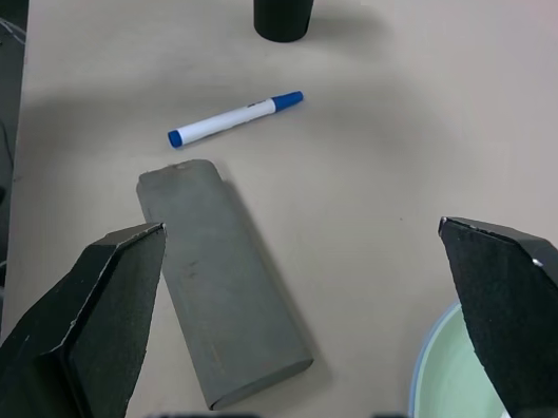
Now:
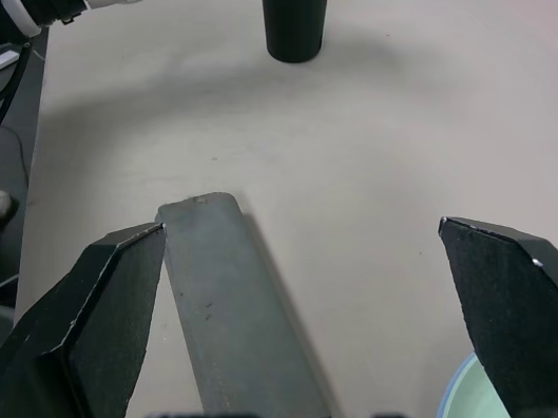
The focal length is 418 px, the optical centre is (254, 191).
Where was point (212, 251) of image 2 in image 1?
[195, 215]
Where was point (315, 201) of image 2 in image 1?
[295, 167]
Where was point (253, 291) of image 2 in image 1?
[235, 251]
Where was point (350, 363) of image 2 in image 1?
[328, 315]
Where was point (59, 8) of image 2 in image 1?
moved
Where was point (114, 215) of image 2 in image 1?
[99, 186]
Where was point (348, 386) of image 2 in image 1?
[326, 336]
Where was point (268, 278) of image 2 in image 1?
[249, 238]
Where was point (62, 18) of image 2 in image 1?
moved
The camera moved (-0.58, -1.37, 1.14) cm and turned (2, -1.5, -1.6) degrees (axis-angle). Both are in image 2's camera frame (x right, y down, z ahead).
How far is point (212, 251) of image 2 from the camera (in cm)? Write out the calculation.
Same point in image 1: (195, 215)
Lens distortion: small
Without the rotation = (195, 215) rotated by (-2, 1.5, 1.6) degrees = (205, 228)
Parallax in y = 228 - 251 = -23 px
Pixels from centre = 228 - 191 = 37 px
Depth = (focal length * move down - pixels from centre * move ahead) / parallax = (418 * (-1.37) - 37 * 1.14) / (-23) = (-572.66 - 42.18) / (-23) = -614.84 / (-23) = 26.7 cm
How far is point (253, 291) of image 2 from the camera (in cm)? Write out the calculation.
Same point in image 1: (235, 251)
Lens distortion: small
Without the rotation = (235, 251) rotated by (-2, 1.5, 1.6) degrees = (244, 266)
Parallax in y = 266 - 291 = -25 px
Pixels from centre = 266 - 191 = 75 px
Depth = (focal length * move down - pixels from centre * move ahead) / parallax = (418 * (-1.37) - 75 * 1.14) / (-25) = (-572.66 - 85.5) / (-25) = -658.16 / (-25) = 26.3 cm
